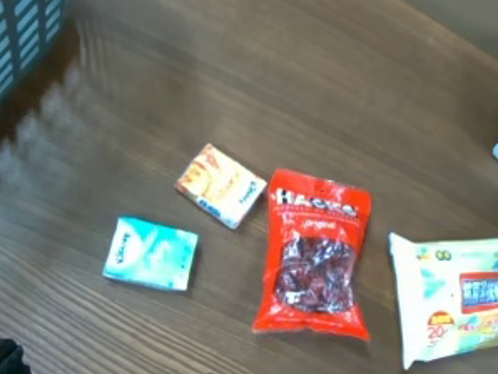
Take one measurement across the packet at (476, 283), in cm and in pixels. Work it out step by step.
Real size ≈ 11.4 cm
Edges: (472, 240), (484, 348)
Apparent size = √((484 − 472)² + (348 − 240)²) = 109 px
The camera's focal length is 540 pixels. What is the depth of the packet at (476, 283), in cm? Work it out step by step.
Depth = focal length × real size ÷ apparent size = 540 × 11.4 ÷ 109 = 56.5 cm
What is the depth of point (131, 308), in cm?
49.0
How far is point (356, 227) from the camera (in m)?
0.553
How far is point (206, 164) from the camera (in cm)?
53.0
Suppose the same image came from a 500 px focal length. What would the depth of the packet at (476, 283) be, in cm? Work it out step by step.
Depth = focal length × real size ÷ apparent size = 500 × 11.4 ÷ 109 = 52.3 cm
